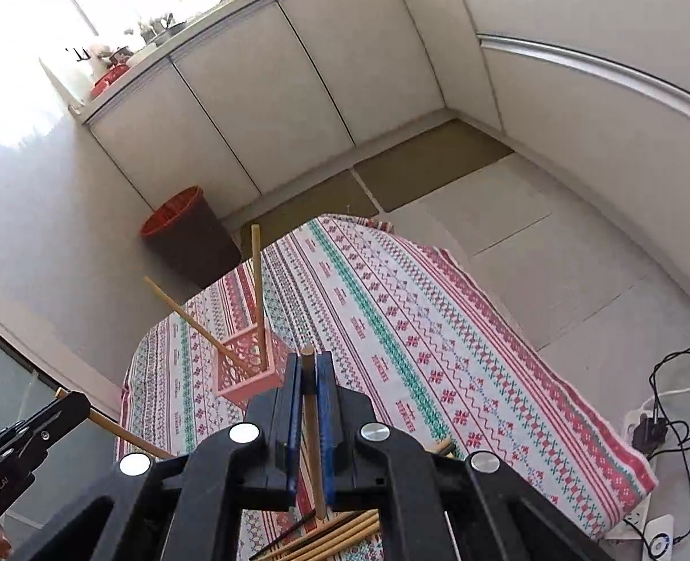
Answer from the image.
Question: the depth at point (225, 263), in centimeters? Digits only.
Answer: 116.8

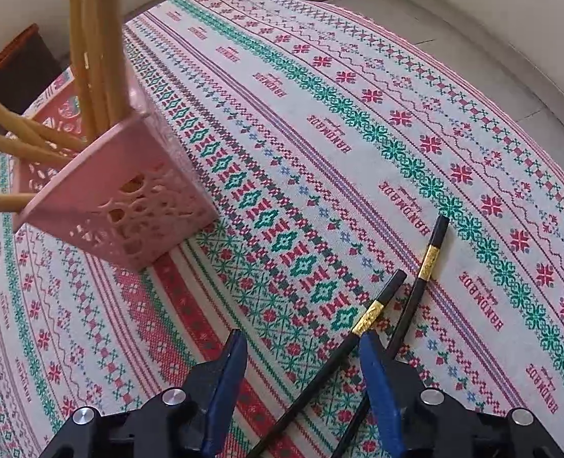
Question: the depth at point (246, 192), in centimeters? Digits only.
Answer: 19.5

